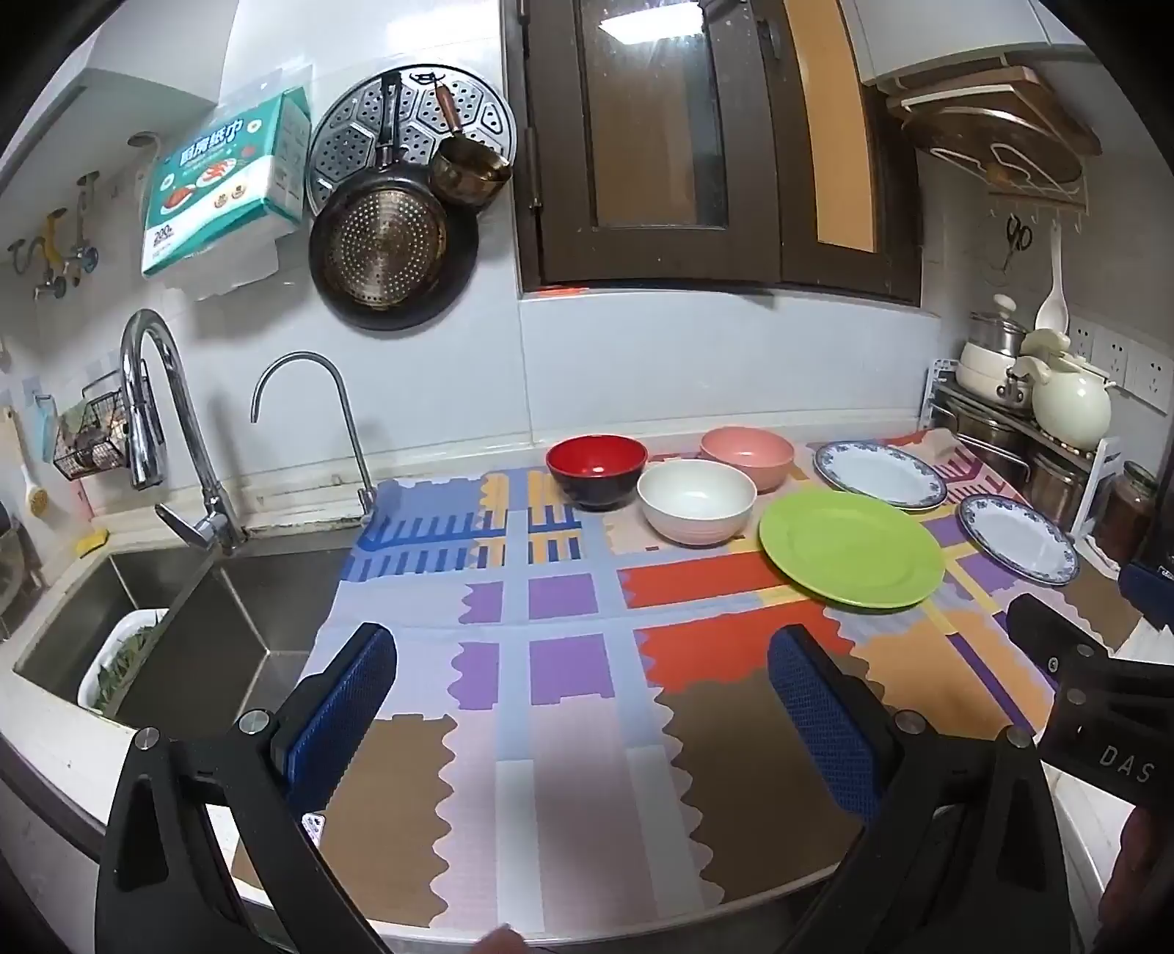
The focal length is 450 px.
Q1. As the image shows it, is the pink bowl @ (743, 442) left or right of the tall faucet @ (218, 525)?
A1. right

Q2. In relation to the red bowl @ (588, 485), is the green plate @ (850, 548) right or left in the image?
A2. right

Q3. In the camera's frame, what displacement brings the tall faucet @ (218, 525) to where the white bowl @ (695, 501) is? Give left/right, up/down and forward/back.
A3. right by 65.6 cm, up by 3.4 cm, forward by 2.1 cm

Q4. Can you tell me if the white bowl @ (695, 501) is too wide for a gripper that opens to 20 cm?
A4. no

